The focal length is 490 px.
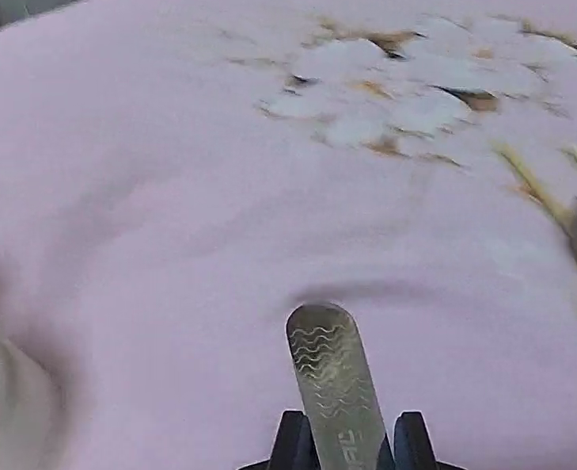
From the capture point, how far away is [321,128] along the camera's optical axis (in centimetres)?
20.7

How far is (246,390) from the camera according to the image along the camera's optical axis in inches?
5.33

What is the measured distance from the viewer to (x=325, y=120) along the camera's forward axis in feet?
0.69

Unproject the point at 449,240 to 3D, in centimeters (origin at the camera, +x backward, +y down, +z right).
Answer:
(-15.5, 0.1, 5.3)

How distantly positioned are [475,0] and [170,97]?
0.652 ft

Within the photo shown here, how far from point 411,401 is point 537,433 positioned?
0.118 ft

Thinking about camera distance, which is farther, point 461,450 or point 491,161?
point 491,161

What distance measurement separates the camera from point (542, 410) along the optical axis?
0.11 m

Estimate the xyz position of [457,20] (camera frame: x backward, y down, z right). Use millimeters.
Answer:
(-261, -132, 95)

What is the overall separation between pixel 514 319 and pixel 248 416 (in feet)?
0.27

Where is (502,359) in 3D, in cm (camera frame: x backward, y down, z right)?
(-12.5, 3.4, 6.0)

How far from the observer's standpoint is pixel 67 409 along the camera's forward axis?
142mm

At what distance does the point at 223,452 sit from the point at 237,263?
0.211 ft

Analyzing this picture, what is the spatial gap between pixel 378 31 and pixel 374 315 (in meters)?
0.19

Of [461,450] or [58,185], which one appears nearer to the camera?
[461,450]

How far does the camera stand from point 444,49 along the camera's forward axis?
24.0 cm

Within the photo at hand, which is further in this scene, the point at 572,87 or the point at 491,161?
the point at 572,87

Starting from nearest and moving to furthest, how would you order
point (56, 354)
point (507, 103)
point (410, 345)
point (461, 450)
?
point (461, 450)
point (410, 345)
point (56, 354)
point (507, 103)

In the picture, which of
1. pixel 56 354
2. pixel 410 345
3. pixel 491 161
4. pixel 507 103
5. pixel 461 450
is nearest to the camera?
pixel 461 450

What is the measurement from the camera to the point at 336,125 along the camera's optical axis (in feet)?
0.68

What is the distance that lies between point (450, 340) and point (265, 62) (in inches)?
7.25

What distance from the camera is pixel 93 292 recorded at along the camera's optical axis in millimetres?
171

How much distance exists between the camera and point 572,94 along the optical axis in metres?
0.20
